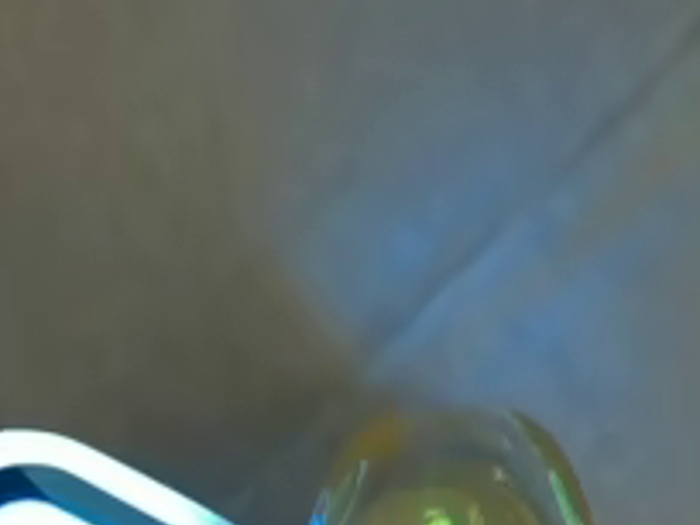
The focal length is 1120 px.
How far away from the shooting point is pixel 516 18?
193 mm

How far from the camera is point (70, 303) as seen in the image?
26.9cm

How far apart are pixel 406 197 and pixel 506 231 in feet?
0.068

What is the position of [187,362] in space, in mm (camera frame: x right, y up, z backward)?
(-36, -23, -260)

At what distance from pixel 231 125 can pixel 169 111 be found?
0.57 inches

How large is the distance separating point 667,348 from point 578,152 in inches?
1.61

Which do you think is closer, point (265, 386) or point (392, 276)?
point (392, 276)

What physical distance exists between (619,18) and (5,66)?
0.135 m

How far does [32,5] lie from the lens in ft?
0.791

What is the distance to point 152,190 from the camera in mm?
245

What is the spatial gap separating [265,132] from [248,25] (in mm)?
21

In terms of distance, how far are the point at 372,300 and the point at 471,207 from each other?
1.25 inches

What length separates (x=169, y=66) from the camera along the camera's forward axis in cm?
23.1

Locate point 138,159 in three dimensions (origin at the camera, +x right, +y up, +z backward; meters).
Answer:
(-0.044, 0.021, -0.244)

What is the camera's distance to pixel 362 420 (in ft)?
0.800

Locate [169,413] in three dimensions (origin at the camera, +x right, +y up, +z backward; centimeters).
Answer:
(-4.2, -3.6, -26.8)

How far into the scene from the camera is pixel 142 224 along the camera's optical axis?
0.820ft

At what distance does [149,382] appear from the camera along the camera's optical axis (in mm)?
268

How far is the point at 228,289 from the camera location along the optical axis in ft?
0.808
